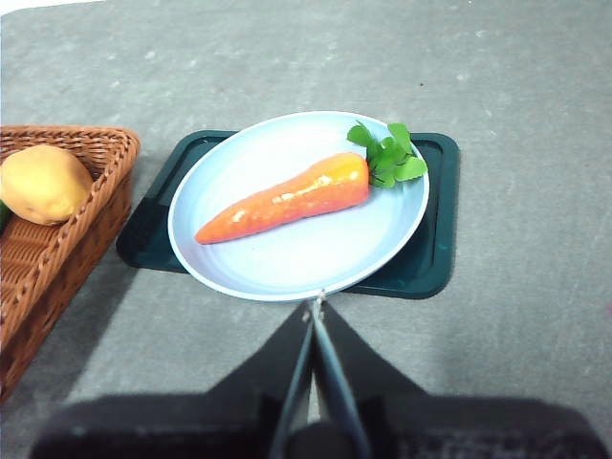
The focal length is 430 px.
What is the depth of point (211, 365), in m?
0.281
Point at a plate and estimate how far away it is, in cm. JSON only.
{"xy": [304, 257], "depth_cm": 31.2}
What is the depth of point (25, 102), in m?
0.566
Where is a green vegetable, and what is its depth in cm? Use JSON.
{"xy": [392, 160], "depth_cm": 32.2}
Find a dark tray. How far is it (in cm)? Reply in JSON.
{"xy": [417, 273], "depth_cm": 29.1}
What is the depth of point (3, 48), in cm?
70.6
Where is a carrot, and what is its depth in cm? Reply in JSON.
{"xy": [332, 185], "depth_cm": 30.9}
